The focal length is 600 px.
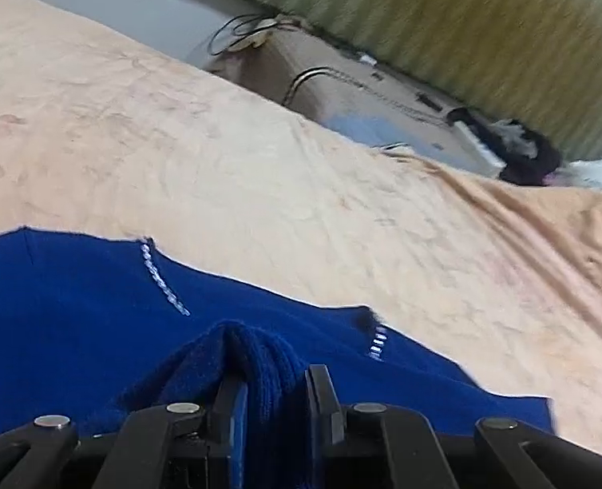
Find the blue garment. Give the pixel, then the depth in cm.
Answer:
(59,320), 28.1 cm

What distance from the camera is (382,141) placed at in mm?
1049

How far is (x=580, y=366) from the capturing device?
62.4 centimetres

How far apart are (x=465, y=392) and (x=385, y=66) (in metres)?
1.379

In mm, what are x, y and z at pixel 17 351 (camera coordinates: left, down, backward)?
(131, 50, -253)

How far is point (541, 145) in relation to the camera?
1347mm

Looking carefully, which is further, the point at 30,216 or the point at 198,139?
the point at 198,139

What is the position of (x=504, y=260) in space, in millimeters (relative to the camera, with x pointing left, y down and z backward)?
(-269, 22, -762)

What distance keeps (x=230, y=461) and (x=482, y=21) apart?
1.768 meters

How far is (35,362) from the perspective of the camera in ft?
0.834

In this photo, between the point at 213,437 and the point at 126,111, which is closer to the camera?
the point at 213,437

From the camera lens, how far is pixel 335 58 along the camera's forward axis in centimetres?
133.1

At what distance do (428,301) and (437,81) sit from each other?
4.315 feet

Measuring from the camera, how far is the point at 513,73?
5.863 ft

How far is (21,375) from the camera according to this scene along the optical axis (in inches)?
9.67

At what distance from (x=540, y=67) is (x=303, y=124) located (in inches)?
53.52

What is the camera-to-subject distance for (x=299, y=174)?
2.086ft

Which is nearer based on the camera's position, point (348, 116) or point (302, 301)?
point (302, 301)
